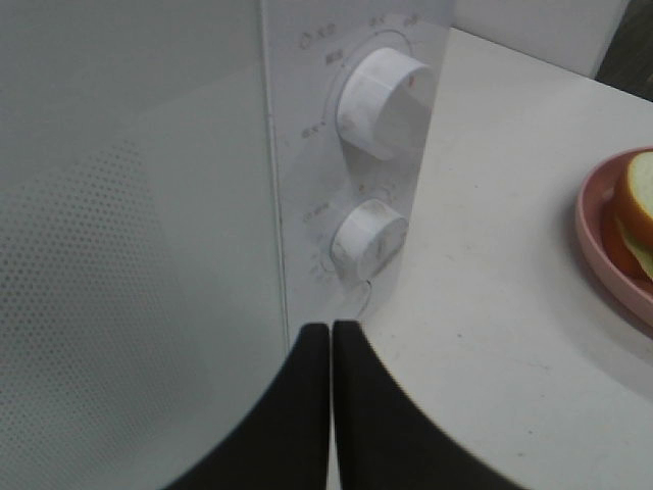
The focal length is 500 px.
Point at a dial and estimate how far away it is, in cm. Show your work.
Position in the image: (368, 242)
Opposite edges: (341, 276), (392, 208)
Size in pixels = √((392 − 341)² + (276 − 208)²) = 85 px
Real size ≈ 4.4 cm
Distance from the camera = focal length × real size / size in pixels = 500 × 4.4 / 85 = 25.9 cm
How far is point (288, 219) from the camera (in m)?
0.208
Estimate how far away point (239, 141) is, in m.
0.164
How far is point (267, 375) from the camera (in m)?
0.264
